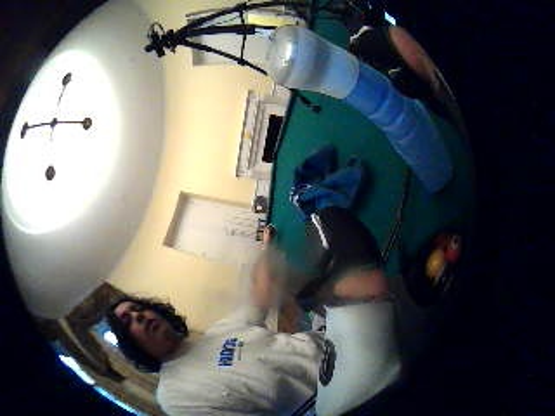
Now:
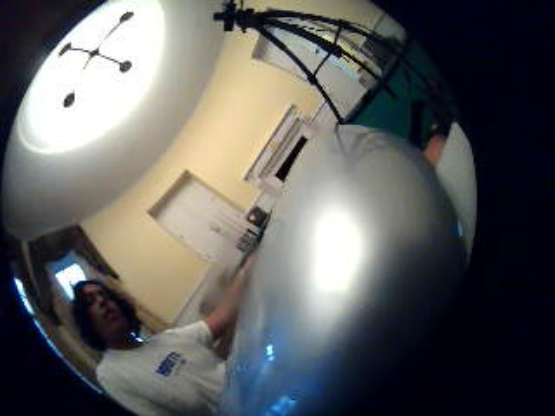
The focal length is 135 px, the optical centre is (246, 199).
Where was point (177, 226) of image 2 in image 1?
[195, 245]
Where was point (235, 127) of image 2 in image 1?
[206, 134]
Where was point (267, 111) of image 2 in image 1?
[229, 107]
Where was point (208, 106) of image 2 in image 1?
[175, 126]
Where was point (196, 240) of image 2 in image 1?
[217, 249]
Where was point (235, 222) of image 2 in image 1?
[244, 219]
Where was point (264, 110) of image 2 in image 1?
[226, 107]
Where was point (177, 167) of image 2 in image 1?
[172, 193]
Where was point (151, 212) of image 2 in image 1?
[167, 243]
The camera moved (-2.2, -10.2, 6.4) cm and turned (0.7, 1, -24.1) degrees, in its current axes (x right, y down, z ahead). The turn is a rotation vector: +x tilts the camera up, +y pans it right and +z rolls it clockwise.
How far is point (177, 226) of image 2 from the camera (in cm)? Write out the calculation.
Same point in image 1: (195, 245)
Lens distortion: small
Corrected for the turn = (195, 245) rotated by (-0.7, -1, 24.1) degrees = (177, 222)
Shift in y = 222 − 226 = -4 px, too small to triangulate
Estimated depth ≈ 297.5 cm
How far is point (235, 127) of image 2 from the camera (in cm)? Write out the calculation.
Same point in image 1: (206, 134)
Lens distortion: too large to triangulate
Estimated depth ≈ 313.5 cm
